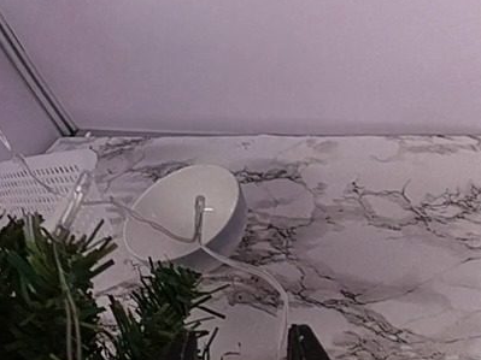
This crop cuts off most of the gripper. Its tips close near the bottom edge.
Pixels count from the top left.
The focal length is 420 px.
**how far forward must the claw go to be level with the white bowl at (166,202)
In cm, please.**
28 cm

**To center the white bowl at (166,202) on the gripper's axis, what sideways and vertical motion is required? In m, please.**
left 0.07 m, down 0.16 m

